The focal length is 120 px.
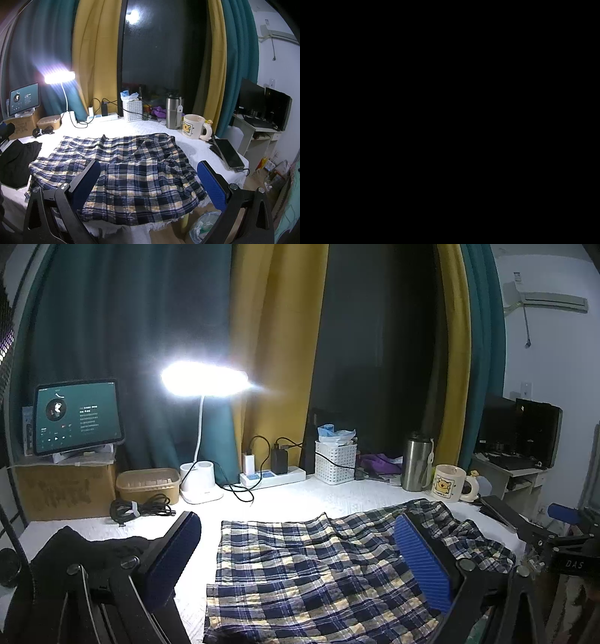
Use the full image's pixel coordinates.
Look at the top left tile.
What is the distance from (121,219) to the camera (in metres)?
0.17

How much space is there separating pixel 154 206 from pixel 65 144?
410 millimetres

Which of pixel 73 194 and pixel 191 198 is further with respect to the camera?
pixel 191 198

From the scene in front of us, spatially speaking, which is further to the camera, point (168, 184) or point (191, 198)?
point (168, 184)

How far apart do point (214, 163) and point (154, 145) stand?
0.709 ft

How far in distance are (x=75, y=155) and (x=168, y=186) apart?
30.7 centimetres

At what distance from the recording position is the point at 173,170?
260 millimetres

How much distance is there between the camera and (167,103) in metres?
0.52

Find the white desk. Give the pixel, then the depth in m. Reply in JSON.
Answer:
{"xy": [150, 127], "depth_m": 0.576}

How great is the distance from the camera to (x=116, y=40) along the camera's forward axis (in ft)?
1.50

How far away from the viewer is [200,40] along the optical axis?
625 millimetres

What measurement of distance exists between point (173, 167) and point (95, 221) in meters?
0.22

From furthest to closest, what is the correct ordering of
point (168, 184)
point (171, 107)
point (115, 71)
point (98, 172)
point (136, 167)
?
point (115, 71) → point (171, 107) → point (136, 167) → point (168, 184) → point (98, 172)

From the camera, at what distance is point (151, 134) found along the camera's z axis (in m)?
0.44

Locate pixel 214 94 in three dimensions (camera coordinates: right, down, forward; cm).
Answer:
(43.5, -22.7, 65.4)

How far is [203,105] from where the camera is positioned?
767mm

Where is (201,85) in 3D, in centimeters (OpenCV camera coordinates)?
(38.3, -31.3, 73.4)

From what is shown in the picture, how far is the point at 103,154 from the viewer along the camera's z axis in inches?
14.27
